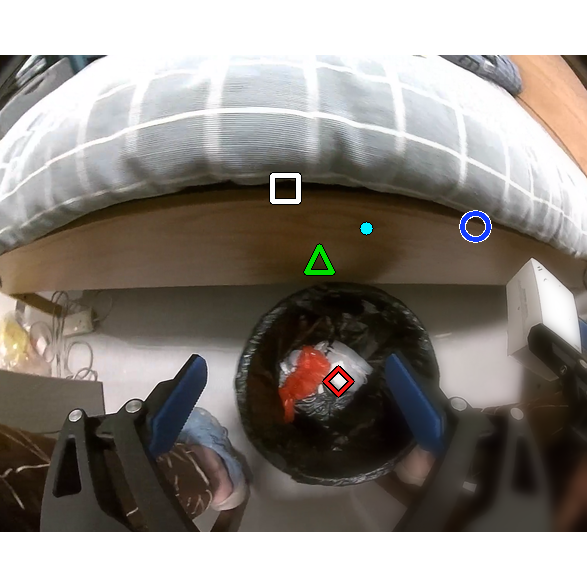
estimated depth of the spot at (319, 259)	25.6 centimeters
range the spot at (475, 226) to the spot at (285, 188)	19.4 centimeters
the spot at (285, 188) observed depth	16.0 centimeters
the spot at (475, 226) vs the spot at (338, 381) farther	the spot at (338, 381)
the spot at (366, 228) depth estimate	20.0 centimeters
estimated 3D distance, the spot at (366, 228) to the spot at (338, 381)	37.9 centimeters
